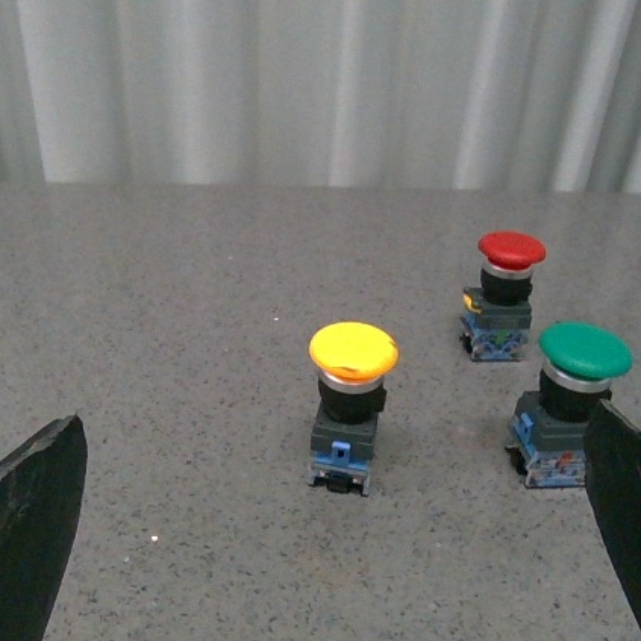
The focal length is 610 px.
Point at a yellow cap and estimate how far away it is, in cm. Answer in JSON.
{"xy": [352, 350], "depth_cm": 25.9}
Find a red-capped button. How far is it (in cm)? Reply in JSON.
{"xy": [509, 249], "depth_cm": 35.3}
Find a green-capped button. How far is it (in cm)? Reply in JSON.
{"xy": [584, 350], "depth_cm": 26.3}
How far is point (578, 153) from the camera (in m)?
0.649
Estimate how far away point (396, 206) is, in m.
0.633
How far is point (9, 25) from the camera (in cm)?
61.2
